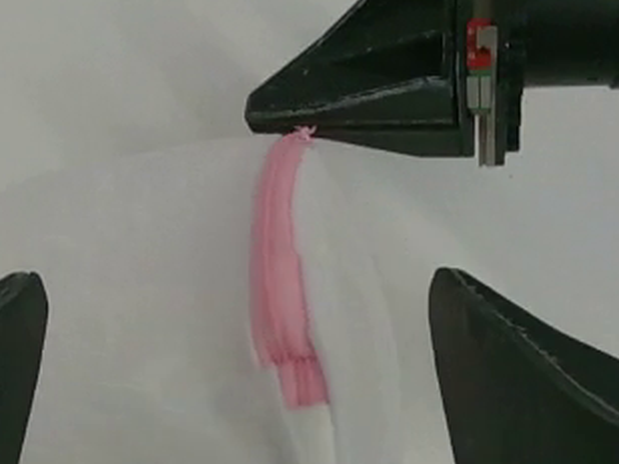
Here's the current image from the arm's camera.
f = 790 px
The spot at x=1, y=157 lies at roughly 402 mm from the camera.
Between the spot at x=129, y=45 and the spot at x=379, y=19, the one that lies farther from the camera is the spot at x=129, y=45.
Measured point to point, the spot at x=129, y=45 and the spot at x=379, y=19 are 219 mm apart.
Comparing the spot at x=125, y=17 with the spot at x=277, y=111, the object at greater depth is the spot at x=125, y=17.
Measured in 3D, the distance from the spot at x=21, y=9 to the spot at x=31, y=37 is 23 mm.
